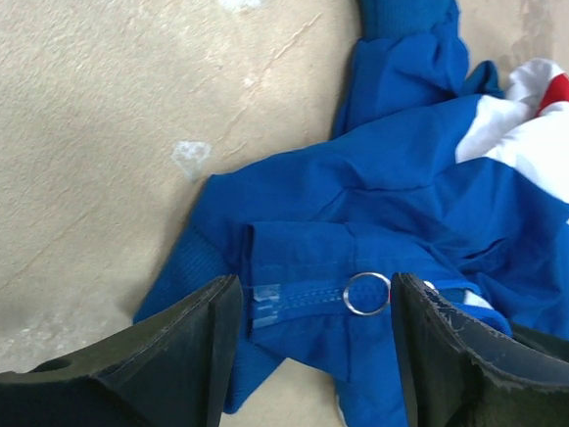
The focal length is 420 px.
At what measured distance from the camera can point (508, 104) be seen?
0.737 feet

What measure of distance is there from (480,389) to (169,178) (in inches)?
5.53

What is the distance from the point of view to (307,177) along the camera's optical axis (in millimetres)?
175

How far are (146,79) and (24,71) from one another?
0.036 meters

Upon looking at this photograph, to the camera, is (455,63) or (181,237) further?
(455,63)

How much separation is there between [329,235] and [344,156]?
0.035 m

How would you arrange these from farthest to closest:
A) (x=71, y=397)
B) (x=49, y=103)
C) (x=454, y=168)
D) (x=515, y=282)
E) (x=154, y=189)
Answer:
(x=515, y=282) → (x=454, y=168) → (x=154, y=189) → (x=49, y=103) → (x=71, y=397)

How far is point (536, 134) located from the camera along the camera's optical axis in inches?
7.99

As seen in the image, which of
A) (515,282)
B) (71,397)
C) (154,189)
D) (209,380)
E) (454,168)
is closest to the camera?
(71,397)

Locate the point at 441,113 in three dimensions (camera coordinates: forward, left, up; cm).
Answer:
(19.9, -7.7, 5.0)

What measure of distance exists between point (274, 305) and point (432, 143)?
0.102 m

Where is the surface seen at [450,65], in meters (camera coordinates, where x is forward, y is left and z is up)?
(0.207, -0.086, 0.077)

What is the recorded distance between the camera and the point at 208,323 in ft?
0.368

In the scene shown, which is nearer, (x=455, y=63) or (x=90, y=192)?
(x=90, y=192)

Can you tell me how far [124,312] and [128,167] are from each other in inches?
2.21

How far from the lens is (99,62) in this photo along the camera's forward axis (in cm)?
14.9

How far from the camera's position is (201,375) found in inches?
4.20

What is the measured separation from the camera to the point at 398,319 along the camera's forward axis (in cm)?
14.1

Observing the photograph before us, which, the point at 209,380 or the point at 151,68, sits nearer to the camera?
the point at 209,380

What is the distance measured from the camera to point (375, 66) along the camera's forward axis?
0.199m

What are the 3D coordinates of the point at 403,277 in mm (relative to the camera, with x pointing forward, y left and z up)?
(136, -39, -21)

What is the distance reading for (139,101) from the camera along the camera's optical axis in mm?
160

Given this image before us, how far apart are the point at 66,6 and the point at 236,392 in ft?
0.505
